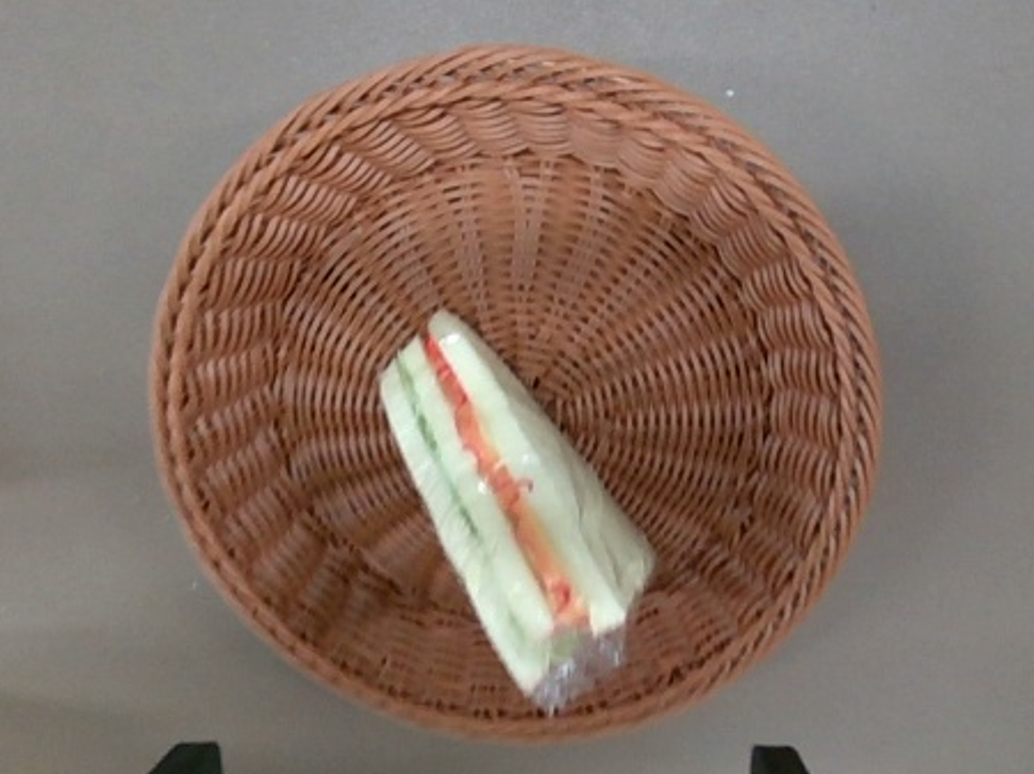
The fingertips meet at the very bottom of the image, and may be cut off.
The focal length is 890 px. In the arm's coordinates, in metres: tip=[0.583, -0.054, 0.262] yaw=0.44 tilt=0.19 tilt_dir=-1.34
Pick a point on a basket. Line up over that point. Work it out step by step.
Basket: pixel (557, 196)
Going straight down, the gripper lands at: (544, 434)
Error right in the image ≈ 0.003 m
Error up in the image ≈ 0.085 m
Image right, in the arm's axes = (cos(yaw), sin(yaw)) = (cos(0.44), sin(0.44)) = (0.905, 0.426)
Image up, in the arm's axes = (-sin(yaw), cos(yaw)) = (-0.426, 0.905)
Move = error right × image right + error up × image up = 0.003 × (0.905, 0.426) + 0.085 × (-0.426, 0.905) = (-0.033, 0.078) m
New position = tip + move = (0.583, -0.054) + (-0.033, 0.078) = (0.550, 0.024) m
Length of the move = √((-0.033)² + 0.078²) = 0.085 m
Lined up already (within 0.02 m)? 0.085 ≥ 0.02, so no
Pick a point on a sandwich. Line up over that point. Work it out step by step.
Sandwich: pixel (550, 563)
Going straight down, the gripper lands at: (544, 434)
Error right in the image ≈ 0.003 m
Error up in the image ≈ -0.036 m
Image right, in the arm's axes = (cos(yaw), sin(yaw)) = (cos(0.44), sin(0.44)) = (0.905, 0.426)
Image up, in the arm's axes = (-sin(yaw), cos(yaw)) = (-0.426, 0.905)
Move = error right × image right + error up × image up = 0.003 × (0.905, 0.426) + (-0.036) × (-0.426, 0.905) = (0.018, -0.031) m
New position = tip + move = (0.583, -0.054) + (0.018, -0.031) = (0.601, -0.085) m
Length of the move = √(0.018² + (-0.031)²) = 0.036 m
Lined up already (within 0.02 m)? 0.036 ≥ 0.02, so no
